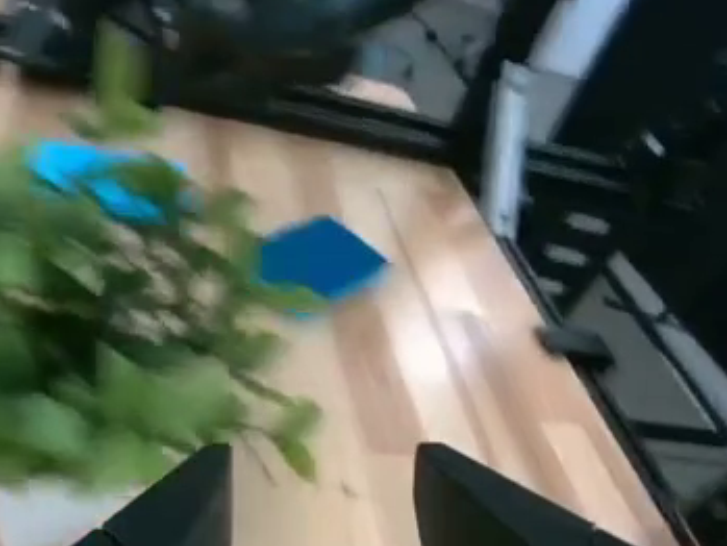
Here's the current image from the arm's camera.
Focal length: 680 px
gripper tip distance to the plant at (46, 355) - 11.5cm
